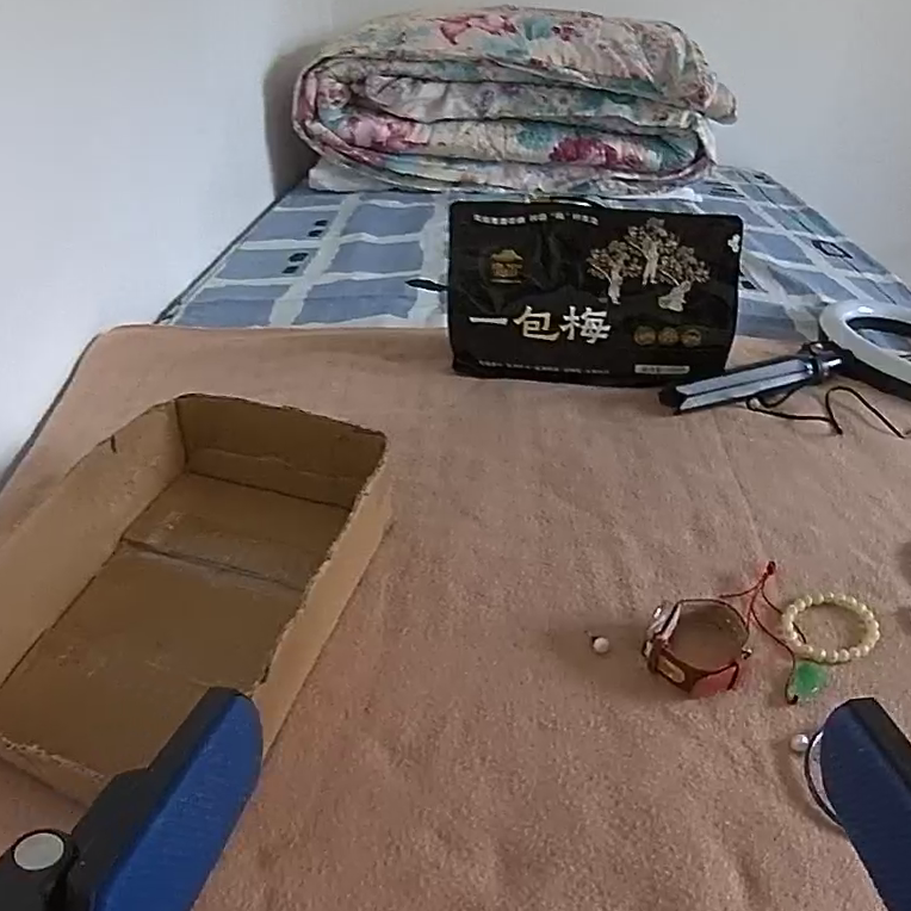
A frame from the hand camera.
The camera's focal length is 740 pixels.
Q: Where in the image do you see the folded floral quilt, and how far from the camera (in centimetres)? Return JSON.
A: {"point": [508, 104], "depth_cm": 110}
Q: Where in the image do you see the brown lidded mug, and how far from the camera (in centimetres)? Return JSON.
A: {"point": null, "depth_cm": null}
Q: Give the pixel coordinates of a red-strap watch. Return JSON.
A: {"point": [695, 649]}
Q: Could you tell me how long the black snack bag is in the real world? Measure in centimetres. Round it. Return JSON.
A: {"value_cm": 24}
